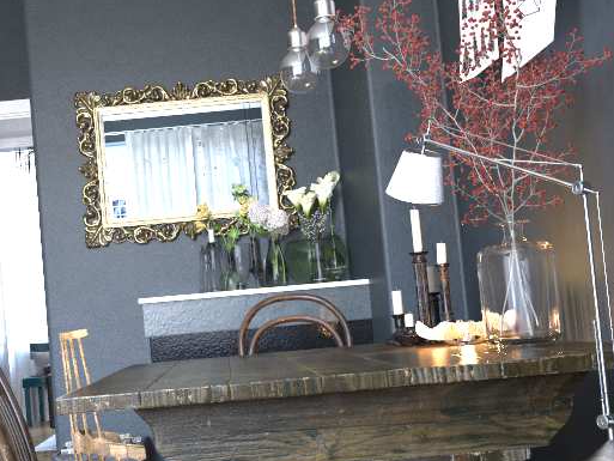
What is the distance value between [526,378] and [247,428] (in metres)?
0.55

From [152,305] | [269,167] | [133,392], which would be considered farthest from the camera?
[269,167]

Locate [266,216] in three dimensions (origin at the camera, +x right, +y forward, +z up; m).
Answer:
(-0.19, 4.84, 0.06)

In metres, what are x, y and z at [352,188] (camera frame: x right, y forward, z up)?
(0.20, 4.88, 0.19)

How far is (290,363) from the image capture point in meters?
2.56

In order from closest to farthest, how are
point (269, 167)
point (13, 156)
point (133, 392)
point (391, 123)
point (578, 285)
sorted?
point (133, 392) → point (578, 285) → point (391, 123) → point (269, 167) → point (13, 156)

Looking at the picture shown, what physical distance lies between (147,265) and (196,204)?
403mm

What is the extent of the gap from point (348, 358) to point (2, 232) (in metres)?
8.77

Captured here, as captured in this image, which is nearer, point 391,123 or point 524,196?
point 524,196

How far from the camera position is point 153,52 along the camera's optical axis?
5.24 meters

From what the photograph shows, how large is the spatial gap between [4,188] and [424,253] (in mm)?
8211

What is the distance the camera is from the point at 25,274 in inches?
420

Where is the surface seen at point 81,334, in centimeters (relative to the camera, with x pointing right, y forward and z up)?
(-61, 283, -28)

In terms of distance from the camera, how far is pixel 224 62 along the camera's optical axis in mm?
5263

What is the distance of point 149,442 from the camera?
200 inches

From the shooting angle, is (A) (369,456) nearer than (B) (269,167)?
Yes

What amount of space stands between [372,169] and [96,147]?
5.21ft

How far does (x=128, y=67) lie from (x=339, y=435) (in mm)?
3504

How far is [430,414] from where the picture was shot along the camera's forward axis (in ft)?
6.85

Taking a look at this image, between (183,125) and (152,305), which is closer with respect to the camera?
(152,305)

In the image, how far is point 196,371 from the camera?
8.25 ft

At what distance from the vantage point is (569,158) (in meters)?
2.86

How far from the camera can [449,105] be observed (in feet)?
13.7
